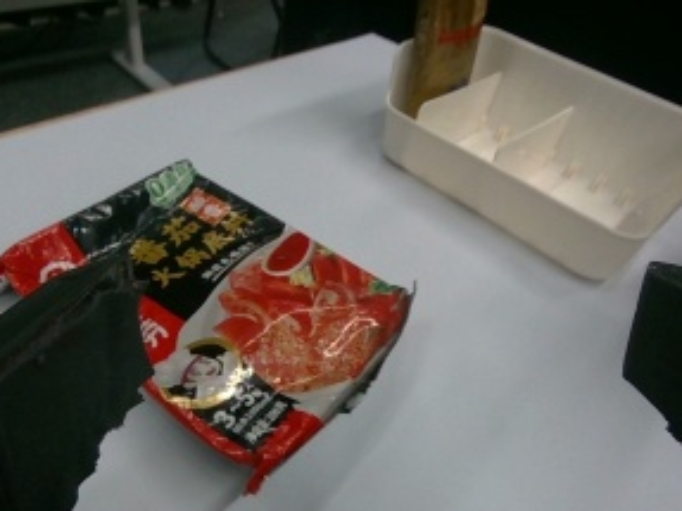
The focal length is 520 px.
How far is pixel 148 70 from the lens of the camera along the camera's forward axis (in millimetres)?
1743

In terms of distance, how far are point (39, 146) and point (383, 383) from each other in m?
0.319

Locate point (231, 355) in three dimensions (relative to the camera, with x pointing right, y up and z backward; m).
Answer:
(-0.051, -0.047, -0.241)

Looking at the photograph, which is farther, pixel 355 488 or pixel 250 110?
pixel 250 110

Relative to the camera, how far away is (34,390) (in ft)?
0.199

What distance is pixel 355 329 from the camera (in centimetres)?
26.5

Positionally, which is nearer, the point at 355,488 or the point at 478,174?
the point at 355,488

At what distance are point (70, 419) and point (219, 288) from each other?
21.8 centimetres

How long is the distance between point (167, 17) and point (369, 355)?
7.454ft

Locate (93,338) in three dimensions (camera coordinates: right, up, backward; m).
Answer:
(-0.035, -0.012, -0.072)

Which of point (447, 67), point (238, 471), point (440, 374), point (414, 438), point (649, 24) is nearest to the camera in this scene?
point (238, 471)

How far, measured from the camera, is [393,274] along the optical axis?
35.1cm

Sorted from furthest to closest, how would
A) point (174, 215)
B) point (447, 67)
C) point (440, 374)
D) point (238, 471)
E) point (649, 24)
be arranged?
point (649, 24) → point (447, 67) → point (174, 215) → point (440, 374) → point (238, 471)

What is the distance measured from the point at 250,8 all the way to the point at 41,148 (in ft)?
7.240

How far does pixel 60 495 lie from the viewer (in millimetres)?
66

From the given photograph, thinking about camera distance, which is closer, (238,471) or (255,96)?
(238,471)

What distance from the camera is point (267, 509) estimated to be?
0.747 feet

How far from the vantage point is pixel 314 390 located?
9.35 inches

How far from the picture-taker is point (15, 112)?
5.044 ft

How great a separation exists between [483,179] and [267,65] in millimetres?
295

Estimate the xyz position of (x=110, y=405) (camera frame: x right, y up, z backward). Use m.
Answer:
(-0.035, -0.023, -0.077)

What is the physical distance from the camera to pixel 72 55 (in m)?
1.838

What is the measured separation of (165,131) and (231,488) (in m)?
0.308
